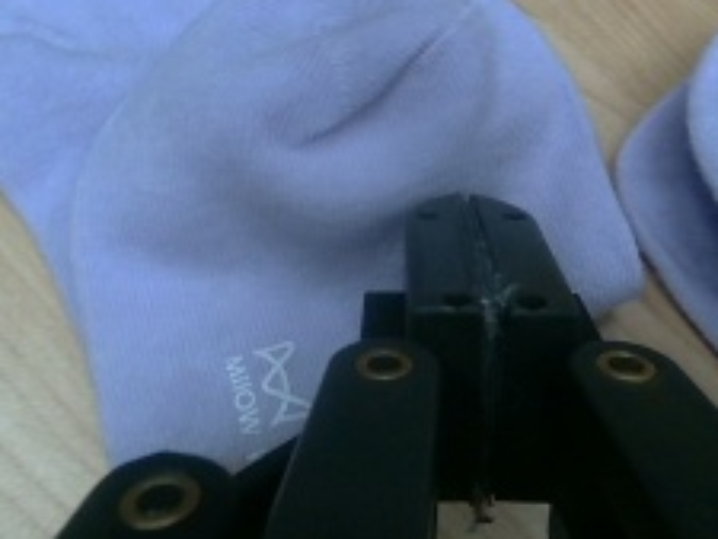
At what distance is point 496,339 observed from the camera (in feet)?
0.25

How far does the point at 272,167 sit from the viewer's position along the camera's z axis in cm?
9.3

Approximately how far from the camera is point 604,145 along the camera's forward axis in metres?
0.12

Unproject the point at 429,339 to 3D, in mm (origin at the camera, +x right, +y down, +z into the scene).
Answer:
(8, 8, 76)

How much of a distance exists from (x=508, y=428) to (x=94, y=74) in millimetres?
89

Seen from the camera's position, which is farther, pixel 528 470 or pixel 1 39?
pixel 1 39

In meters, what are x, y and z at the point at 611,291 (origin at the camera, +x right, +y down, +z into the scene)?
(0.038, 0.003, 0.103)

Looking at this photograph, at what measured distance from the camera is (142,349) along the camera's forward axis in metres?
0.10

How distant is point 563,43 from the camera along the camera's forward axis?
13.1 cm

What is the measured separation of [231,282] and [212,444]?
20mm

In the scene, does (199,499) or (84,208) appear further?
(84,208)

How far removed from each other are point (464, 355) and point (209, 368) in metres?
0.03

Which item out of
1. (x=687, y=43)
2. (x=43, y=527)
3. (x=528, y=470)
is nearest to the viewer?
(x=528, y=470)

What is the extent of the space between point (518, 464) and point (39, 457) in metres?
0.07

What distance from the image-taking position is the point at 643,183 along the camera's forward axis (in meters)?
0.11

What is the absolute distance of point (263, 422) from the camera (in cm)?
8.8

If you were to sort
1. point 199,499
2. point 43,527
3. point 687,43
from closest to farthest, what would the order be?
point 199,499 → point 43,527 → point 687,43

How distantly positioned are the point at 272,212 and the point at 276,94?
1.7cm

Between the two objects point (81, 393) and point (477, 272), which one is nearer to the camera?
point (477, 272)

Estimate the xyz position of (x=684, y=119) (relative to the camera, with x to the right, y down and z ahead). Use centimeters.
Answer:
(5.7, -2.6, 11.7)

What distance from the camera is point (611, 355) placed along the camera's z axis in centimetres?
7.2

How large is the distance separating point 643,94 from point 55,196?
107mm

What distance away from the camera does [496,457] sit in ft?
0.26
